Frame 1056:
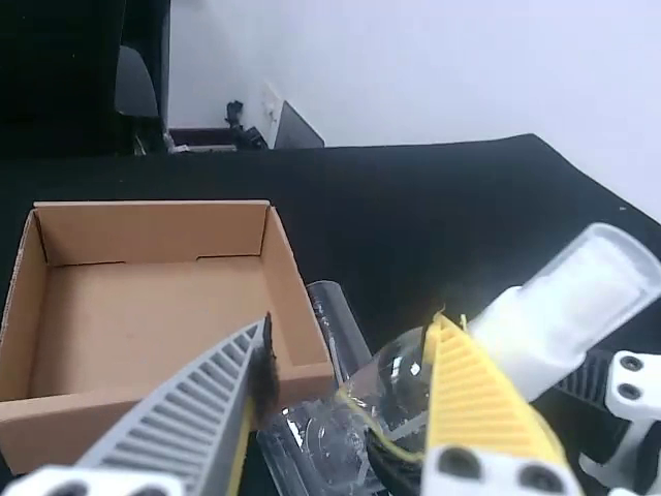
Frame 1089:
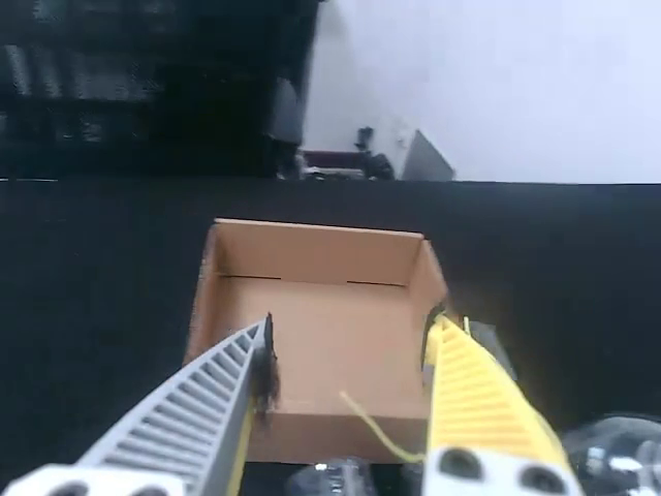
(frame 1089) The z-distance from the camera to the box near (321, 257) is 14 in.
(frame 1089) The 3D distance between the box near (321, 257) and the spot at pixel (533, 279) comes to 8 in.
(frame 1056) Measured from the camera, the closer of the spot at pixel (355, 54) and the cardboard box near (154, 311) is the cardboard box near (154, 311).
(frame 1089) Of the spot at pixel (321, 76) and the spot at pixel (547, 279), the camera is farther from the spot at pixel (321, 76).
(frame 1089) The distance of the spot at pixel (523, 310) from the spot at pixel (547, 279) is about 2 in.
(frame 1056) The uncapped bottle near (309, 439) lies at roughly 10 in from the camera.
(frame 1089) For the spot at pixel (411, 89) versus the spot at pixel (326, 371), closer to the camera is the spot at pixel (326, 371).
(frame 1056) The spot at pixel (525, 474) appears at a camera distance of 3 in.
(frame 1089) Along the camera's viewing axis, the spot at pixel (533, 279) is 17 in out.
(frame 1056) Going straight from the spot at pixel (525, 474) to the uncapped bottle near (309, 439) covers 7 in.
